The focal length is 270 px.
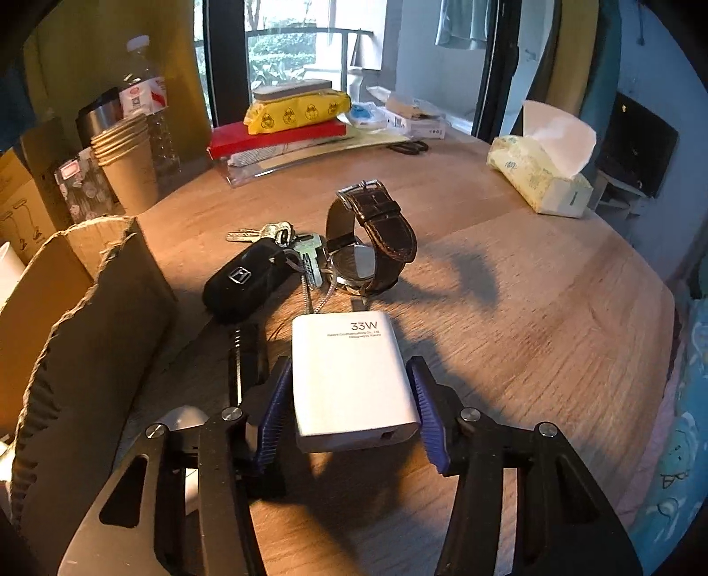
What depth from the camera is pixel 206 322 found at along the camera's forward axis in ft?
0.498

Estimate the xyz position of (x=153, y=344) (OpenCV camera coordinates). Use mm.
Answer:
(-114, 32, 126)

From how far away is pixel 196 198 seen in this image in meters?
0.255

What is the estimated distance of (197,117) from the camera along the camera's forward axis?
291 mm

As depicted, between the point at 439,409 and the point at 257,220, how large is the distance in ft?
0.670

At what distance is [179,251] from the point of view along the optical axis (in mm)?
197

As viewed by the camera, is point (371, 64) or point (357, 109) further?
point (371, 64)

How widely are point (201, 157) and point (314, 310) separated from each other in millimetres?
347

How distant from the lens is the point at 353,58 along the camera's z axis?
1592 mm

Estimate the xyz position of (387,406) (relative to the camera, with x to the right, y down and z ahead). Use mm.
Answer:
(14, 42, 92)

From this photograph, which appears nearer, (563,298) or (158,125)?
(563,298)

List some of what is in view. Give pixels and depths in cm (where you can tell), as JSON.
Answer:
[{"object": "brown-strapped watch", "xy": [372, 239]}, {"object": "tissue box", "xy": [540, 177], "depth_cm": 22.0}, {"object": "black car key fob", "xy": [244, 284], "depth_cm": 15.2}]

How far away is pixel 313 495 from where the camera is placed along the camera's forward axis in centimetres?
9.3

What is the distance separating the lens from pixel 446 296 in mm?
166

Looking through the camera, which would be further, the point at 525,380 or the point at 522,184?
the point at 522,184

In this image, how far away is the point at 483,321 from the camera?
153 mm

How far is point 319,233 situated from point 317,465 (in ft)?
0.526

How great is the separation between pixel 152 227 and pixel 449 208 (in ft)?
0.979
